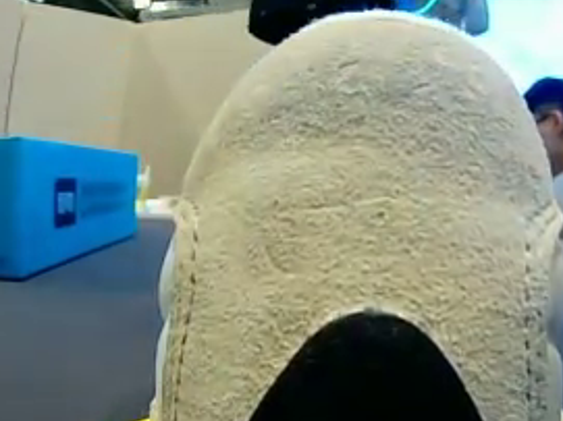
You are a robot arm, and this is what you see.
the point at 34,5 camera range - 82.2 in
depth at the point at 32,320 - 11.1 in
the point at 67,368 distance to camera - 8.4 in
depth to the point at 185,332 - 2.5 in
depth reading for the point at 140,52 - 100.6 in
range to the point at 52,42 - 87.7 in
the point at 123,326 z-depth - 11.3 in
